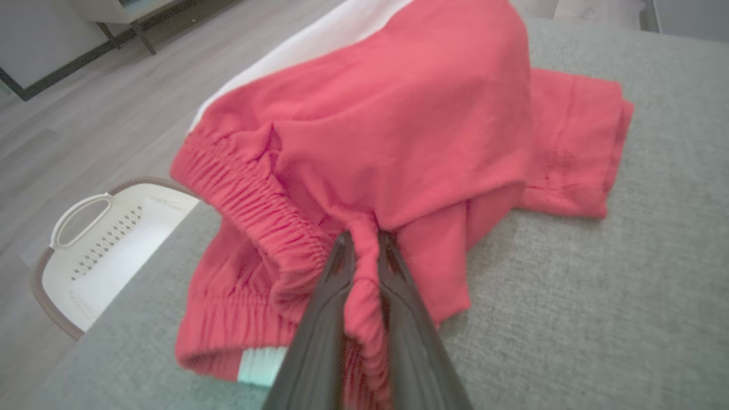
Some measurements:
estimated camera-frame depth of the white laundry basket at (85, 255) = 427 mm
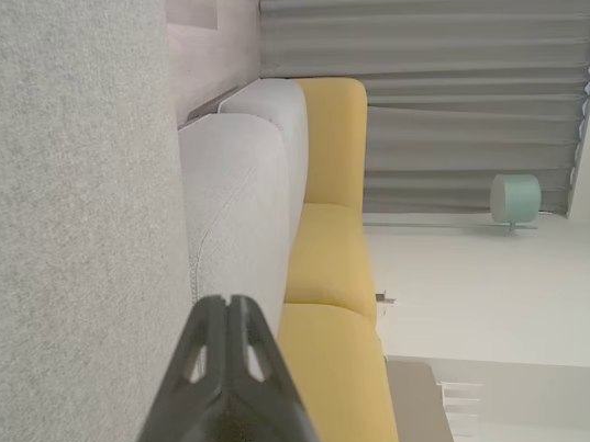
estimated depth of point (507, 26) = 3539 mm
